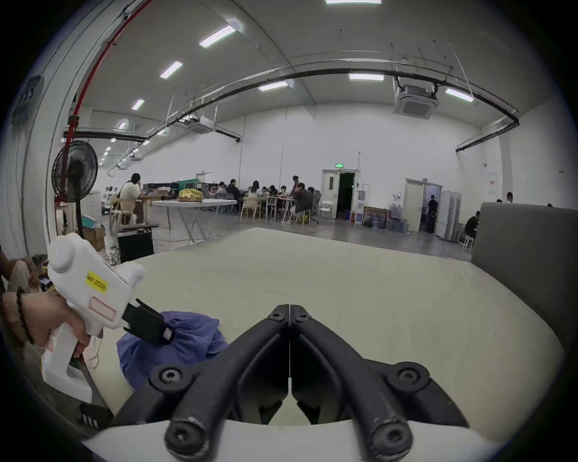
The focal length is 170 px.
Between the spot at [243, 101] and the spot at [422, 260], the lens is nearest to the spot at [422, 260].
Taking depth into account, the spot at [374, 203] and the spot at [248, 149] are 6.6 m apart.
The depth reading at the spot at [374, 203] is 6.3 m.
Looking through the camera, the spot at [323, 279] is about 0.7 m away.
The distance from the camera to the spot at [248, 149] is 8.1 m.
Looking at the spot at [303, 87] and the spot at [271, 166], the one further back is the spot at [271, 166].
